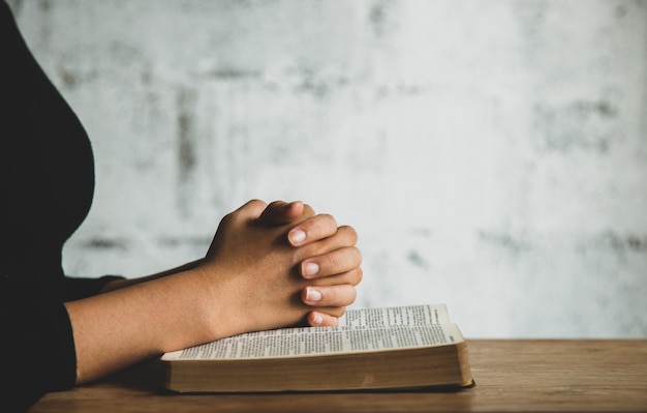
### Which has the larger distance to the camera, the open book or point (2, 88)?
Point (2, 88).

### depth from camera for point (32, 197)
88.7 centimeters.

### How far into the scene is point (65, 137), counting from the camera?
94.6 centimeters.

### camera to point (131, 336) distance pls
74.6 centimeters.

